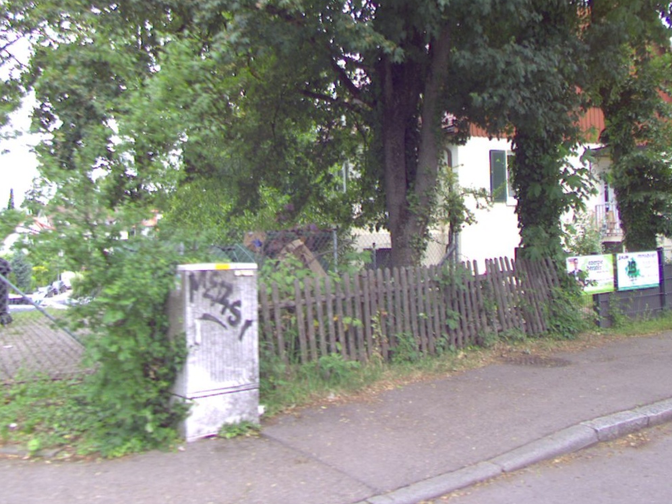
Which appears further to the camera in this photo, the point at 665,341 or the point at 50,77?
the point at 665,341

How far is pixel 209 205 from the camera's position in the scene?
1716 centimetres

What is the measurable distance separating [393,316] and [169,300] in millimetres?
3102

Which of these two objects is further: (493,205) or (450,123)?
(493,205)

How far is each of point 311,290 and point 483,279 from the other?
2524 millimetres

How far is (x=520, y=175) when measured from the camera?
30.2 feet

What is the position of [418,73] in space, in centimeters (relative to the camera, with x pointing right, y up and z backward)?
(95, 201, -796)

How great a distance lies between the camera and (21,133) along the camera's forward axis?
4157 mm

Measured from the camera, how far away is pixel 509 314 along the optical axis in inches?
316

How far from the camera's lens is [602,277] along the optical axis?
943cm

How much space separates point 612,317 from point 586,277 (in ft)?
2.67

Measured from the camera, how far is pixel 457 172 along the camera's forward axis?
1956cm

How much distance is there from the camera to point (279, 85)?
9.38m

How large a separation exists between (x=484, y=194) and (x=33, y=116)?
16740 millimetres

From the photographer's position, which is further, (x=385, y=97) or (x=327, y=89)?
(x=327, y=89)

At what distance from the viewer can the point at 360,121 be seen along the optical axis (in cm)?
942

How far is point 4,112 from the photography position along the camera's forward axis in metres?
4.11

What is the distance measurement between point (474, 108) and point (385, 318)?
2.56m

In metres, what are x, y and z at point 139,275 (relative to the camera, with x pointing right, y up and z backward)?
(-1.24, -0.14, -4.11)

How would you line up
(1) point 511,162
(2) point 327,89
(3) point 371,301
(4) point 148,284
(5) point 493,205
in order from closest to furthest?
1. (4) point 148,284
2. (3) point 371,301
3. (1) point 511,162
4. (2) point 327,89
5. (5) point 493,205

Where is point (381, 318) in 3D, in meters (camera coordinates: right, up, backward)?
(0.42, -0.61, -6.58)

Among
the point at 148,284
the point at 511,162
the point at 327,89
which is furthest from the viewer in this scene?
the point at 327,89

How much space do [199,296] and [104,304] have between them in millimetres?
625
